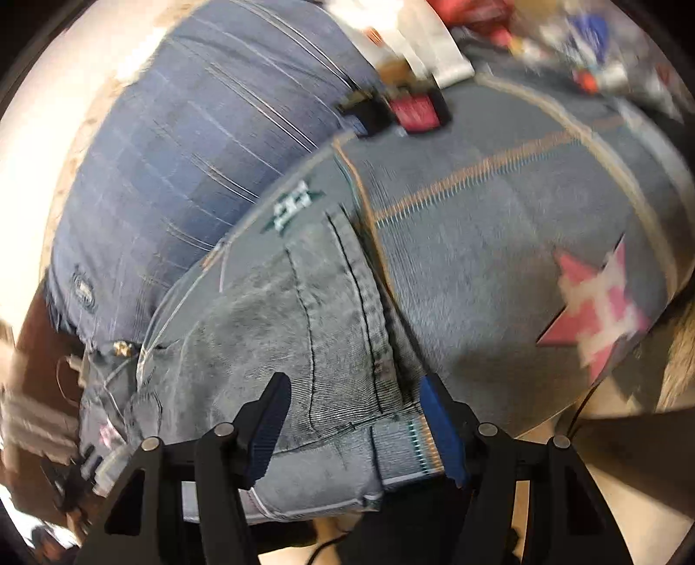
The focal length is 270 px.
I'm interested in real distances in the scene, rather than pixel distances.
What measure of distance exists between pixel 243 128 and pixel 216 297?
0.976 feet

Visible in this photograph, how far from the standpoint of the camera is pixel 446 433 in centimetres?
8.1

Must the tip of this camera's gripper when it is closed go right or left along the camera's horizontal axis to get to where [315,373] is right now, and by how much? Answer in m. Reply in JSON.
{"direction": "left", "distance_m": 0.032}

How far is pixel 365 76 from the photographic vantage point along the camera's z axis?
0.346 meters

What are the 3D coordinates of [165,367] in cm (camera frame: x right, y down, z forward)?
(-32.1, 10.4, 36.8)

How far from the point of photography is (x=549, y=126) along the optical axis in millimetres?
170

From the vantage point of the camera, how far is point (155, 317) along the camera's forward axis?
1.840 ft

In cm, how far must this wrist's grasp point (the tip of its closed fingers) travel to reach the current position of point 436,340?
7.8

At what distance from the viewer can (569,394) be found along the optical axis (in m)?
0.124

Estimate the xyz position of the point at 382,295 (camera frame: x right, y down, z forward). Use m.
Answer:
(0.022, -0.009, 0.209)

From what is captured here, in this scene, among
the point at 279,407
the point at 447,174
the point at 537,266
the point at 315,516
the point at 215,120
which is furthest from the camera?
the point at 215,120

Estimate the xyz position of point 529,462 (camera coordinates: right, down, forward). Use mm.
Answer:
(55, 49, 60)

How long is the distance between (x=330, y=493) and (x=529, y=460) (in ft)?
0.567

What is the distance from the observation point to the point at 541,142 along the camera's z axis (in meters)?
0.172

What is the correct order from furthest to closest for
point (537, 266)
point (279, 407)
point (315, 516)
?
point (315, 516), point (537, 266), point (279, 407)

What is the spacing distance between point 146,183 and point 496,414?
648mm

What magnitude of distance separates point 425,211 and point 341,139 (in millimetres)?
246

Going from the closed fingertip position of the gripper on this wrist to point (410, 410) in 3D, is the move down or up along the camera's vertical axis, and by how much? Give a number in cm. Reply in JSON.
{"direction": "down", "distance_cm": 3.5}

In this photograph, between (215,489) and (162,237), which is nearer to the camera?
(215,489)

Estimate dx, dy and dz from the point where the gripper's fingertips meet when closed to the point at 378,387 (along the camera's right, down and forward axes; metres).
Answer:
(0.016, 0.021, 0.054)

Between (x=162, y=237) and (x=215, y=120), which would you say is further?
(x=162, y=237)

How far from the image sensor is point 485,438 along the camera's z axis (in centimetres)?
7.0

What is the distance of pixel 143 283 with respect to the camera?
1.650 feet

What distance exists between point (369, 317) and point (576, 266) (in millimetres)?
163

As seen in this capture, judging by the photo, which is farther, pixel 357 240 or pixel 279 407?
pixel 357 240

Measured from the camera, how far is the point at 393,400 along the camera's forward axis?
17.8 cm

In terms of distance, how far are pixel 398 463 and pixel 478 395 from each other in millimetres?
72
